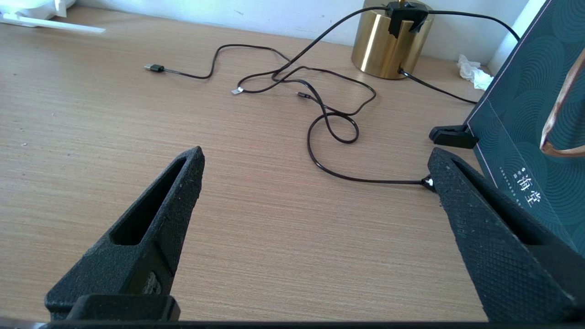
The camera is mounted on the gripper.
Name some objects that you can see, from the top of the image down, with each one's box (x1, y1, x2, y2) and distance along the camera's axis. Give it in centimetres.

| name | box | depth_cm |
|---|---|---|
| gold lamp base | [351, 0, 434, 79] | 50.8 |
| crumpled white tissue | [457, 54, 493, 91] | 56.1 |
| black plastic clip | [429, 125, 479, 149] | 42.5 |

